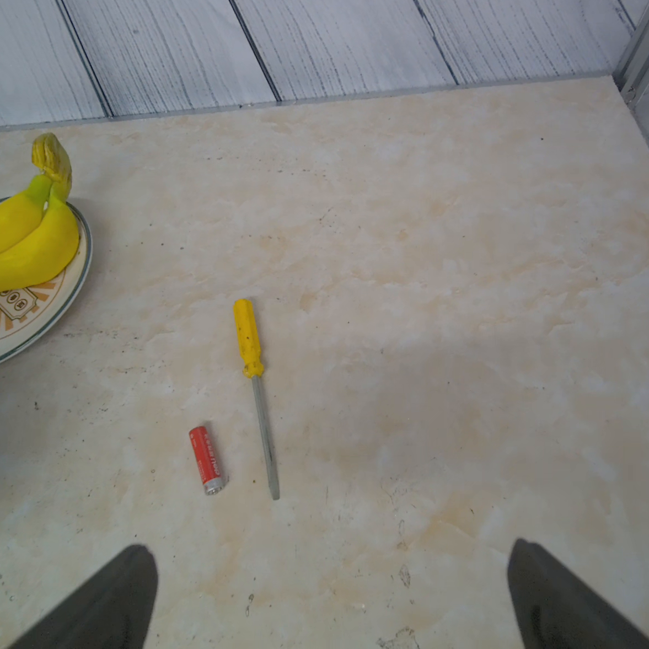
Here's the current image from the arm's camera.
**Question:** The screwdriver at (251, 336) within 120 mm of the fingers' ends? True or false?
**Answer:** False

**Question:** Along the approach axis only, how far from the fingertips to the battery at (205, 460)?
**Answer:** 143 mm

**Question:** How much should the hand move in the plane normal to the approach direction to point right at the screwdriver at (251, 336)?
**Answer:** Left by 72 mm, then down by 49 mm

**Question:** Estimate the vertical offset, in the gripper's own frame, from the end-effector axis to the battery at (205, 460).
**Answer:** Down by 108 mm

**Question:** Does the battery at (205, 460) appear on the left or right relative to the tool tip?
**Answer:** Left

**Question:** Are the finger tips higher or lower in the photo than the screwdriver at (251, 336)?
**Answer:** Lower

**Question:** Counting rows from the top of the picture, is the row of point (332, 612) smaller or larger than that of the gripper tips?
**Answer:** Larger

